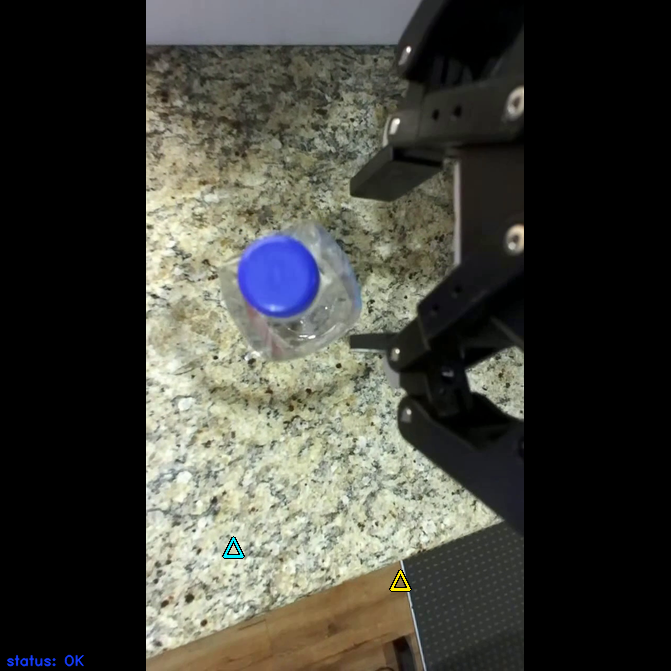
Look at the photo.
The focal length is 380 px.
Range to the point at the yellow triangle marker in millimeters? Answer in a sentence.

The depth is 1198 millimeters.

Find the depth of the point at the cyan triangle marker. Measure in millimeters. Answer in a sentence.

The camera is 297 millimeters from the point at the cyan triangle marker.

